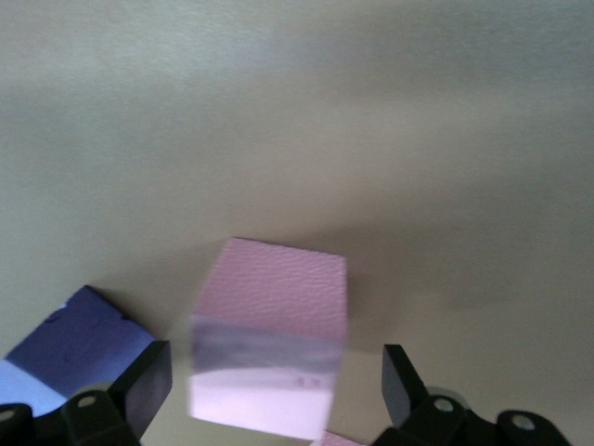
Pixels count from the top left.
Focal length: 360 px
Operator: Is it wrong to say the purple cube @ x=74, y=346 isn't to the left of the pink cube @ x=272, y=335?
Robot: Yes
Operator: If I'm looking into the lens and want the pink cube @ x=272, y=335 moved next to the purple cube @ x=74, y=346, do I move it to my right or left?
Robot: Right
